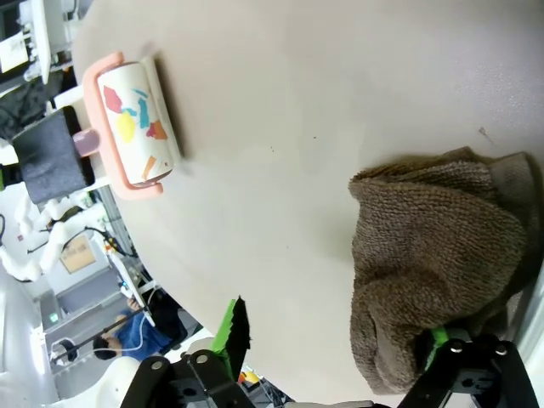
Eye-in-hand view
Q: Give the depth of the point at (x=136, y=176) relative to the camera. A rough figure will do.
A: 0.25m.
Q: What distance separates the point at (x=278, y=230) from the point at (x=341, y=314)? A rough figure will do.
A: 0.08m.
Q: How far is the point at (x=341, y=314) from me, looking through this camera? A rough figure will do.
A: 0.21m.
Q: Could you estimate how far the point at (x=85, y=240) is from the camera? A rough figure will do.
A: 2.46m.
